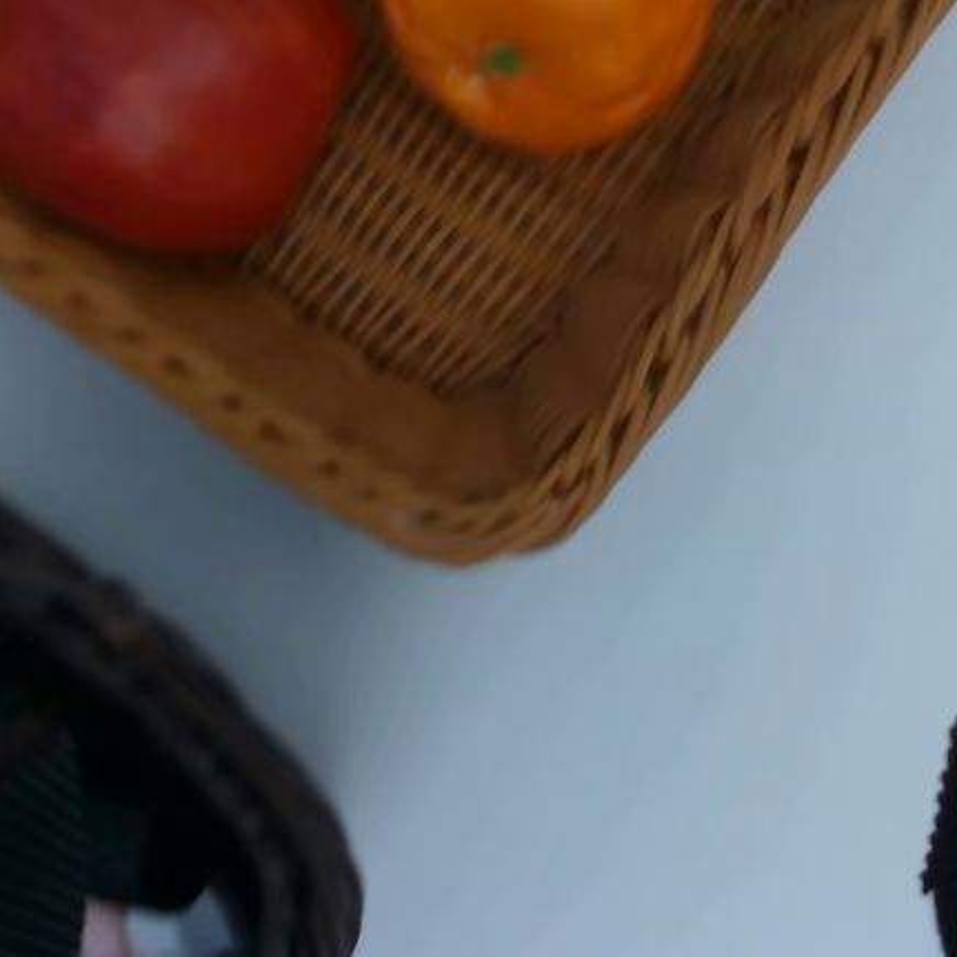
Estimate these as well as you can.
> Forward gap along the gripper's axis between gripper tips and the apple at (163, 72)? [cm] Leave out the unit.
16.7
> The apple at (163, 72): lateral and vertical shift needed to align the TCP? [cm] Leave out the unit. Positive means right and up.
[-6.2, 3.8]
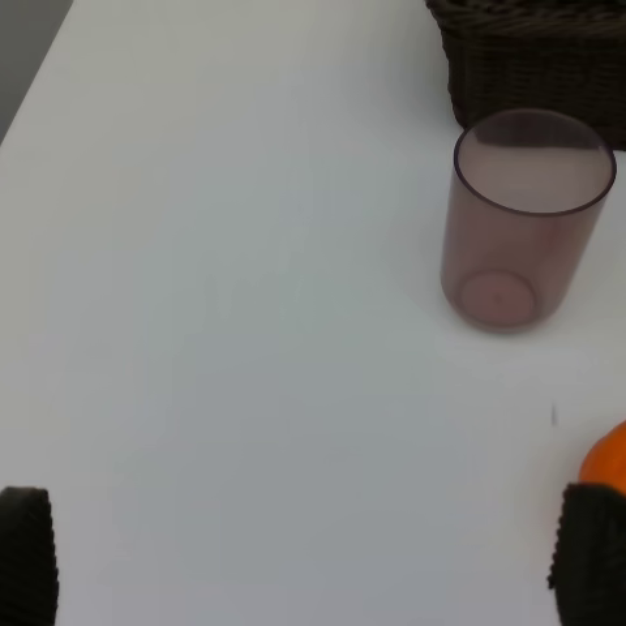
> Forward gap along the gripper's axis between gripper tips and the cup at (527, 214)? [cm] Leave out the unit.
19.7
